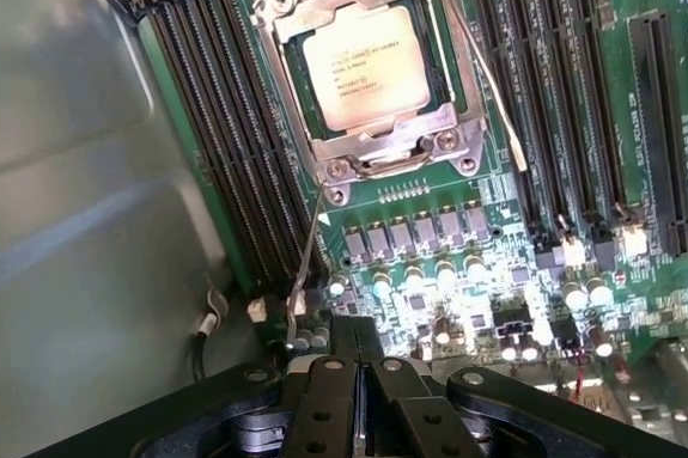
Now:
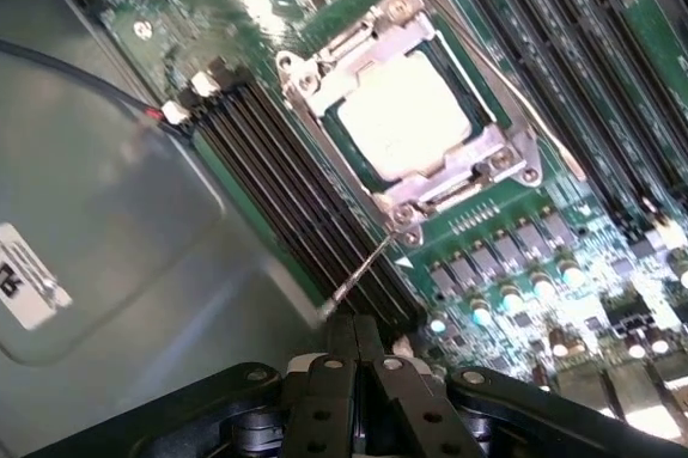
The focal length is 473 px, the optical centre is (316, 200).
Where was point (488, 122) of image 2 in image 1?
[446, 100]
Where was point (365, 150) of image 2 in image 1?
[319, 91]
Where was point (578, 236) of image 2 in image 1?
[492, 235]
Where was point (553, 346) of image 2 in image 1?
[438, 333]
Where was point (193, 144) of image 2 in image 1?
[138, 29]
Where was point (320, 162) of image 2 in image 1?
[269, 91]
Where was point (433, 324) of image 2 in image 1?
[332, 287]
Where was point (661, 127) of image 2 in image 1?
[594, 153]
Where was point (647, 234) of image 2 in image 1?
[553, 248]
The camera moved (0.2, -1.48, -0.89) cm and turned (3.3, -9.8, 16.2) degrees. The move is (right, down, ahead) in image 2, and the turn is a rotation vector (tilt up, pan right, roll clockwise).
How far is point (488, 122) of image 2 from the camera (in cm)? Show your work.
In image 1: (446, 100)
Lens distortion: small
Without the rotation = (446, 100) rotated by (-3.3, 9.8, -16.2) degrees = (503, 78)
Parallax in y = 78 − 122 = -44 px
Pixels from centre = 78 − 200 = -122 px
Depth = (focal length × move down − pixels from centre × move ahead) / parallax = (473 × (-1.48) − (-122) × (-0.89)) / (-44) = (-700.04 − 108.58) / (-44) = -808.62 / (-44) = 18.4 cm
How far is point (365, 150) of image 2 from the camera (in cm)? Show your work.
In image 1: (319, 91)
Lens distortion: small
Without the rotation = (319, 91) rotated by (-3.3, 9.8, -16.2) degrees = (372, 110)
Parallax in y = 110 − 150 = -40 px
Pixels from centre = 110 − 200 = -90 px
Depth = (focal length × move down − pixels from centre × move ahead) / parallax = (473 × (-1.48) − (-90) × (-0.89)) / (-40) = (-700.04 − 80.1) / (-40) = -780.14 / (-40) = 19.5 cm
